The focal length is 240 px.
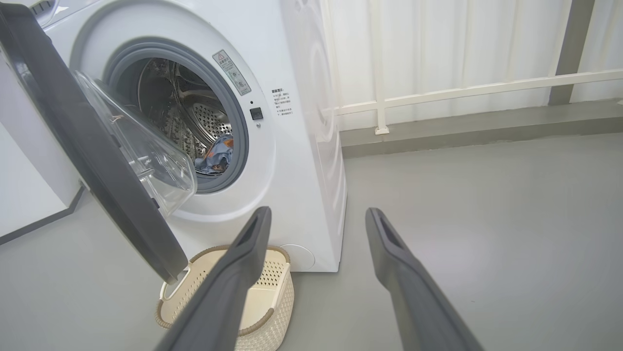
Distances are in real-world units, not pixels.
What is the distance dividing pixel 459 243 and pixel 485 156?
601 millimetres

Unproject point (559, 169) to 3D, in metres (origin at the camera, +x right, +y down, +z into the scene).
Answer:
(0.957, -0.096, 0.859)

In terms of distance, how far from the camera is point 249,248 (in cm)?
8.3

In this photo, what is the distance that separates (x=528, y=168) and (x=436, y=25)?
2.487 feet

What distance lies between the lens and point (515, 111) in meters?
1.215

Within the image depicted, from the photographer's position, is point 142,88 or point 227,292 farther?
point 142,88

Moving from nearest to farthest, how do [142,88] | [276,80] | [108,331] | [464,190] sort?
[276,80] < [142,88] < [108,331] < [464,190]

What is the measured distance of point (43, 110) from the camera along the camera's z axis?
0.203m

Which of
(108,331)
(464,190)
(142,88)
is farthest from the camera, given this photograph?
(464,190)

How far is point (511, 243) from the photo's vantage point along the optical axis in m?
0.642

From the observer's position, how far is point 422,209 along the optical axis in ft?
2.769

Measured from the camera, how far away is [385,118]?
141.0 cm

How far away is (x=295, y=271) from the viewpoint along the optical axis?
0.686 metres

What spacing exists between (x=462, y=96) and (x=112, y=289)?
1.744 metres

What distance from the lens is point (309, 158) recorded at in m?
0.478

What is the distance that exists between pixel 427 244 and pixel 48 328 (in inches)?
48.42

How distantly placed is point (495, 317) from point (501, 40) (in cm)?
122.0

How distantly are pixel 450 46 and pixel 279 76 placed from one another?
1.135m

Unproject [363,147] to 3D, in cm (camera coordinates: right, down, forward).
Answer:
(29.1, -25.3, 128.4)

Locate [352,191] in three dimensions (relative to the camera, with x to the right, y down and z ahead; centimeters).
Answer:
(18.7, -1.3, 103.4)

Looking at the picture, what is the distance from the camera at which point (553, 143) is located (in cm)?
101.9

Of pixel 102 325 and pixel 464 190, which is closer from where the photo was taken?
pixel 102 325

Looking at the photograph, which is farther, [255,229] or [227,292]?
[255,229]
